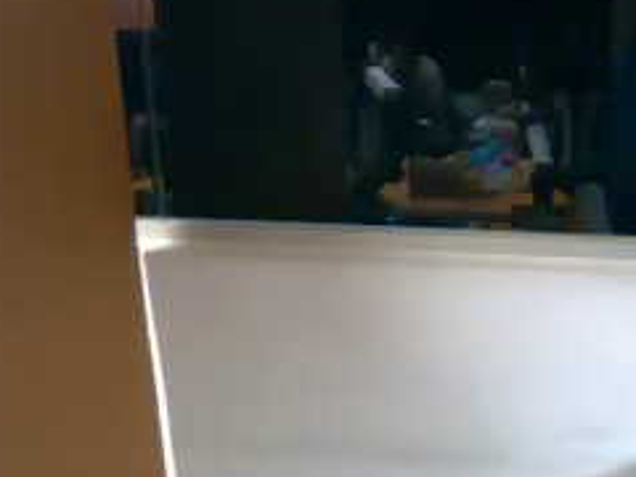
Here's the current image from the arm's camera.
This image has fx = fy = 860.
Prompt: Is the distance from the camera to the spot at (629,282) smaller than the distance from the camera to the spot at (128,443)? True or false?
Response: True.

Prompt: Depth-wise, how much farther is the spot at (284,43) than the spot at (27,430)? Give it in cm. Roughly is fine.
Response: 16 cm.

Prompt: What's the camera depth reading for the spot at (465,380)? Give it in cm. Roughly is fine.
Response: 95 cm.

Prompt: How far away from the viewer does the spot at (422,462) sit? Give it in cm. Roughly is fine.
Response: 99 cm.

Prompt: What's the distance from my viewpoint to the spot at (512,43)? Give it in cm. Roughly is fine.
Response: 92 cm.

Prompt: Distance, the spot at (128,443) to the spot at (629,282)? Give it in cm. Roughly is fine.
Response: 59 cm.

